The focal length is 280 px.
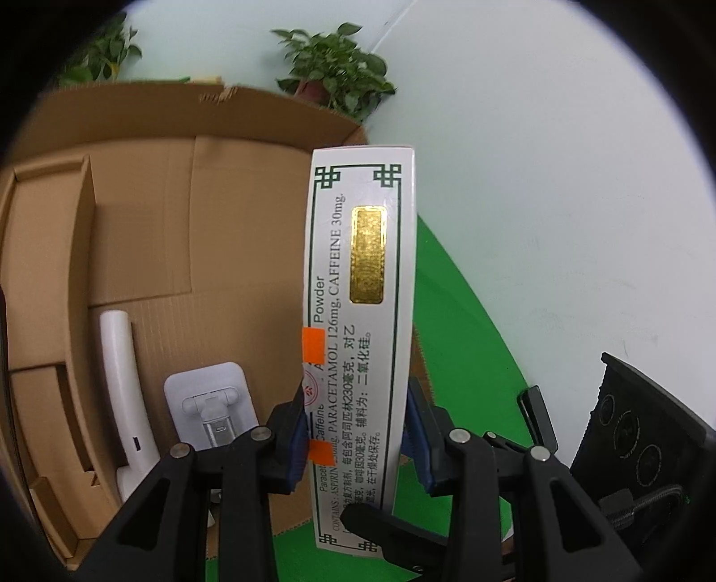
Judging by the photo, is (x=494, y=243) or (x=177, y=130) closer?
(x=177, y=130)

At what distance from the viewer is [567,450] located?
17.19 inches

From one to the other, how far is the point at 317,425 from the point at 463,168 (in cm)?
64.8

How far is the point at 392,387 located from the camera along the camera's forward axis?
0.289 ft

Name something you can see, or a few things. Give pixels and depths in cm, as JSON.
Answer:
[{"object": "open cardboard box", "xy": [148, 215], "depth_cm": 18.2}, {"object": "long white medicine box", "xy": [358, 278], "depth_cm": 8.7}]

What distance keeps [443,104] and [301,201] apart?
55.9 cm

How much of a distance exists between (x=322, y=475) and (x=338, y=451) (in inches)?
0.64

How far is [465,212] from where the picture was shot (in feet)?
1.903

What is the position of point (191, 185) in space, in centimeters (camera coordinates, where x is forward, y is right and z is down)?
(21.1, -16.2, -11.9)

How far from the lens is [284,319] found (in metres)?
0.252

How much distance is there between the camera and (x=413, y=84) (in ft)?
1.936

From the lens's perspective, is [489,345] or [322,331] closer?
[322,331]

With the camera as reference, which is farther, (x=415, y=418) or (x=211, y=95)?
(x=211, y=95)

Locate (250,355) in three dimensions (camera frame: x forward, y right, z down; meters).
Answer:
(0.224, -0.094, 0.042)

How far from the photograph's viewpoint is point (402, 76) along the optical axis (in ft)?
1.984

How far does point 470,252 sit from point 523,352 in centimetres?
26.0

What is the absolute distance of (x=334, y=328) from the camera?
0.089 m

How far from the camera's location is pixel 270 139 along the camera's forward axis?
264mm
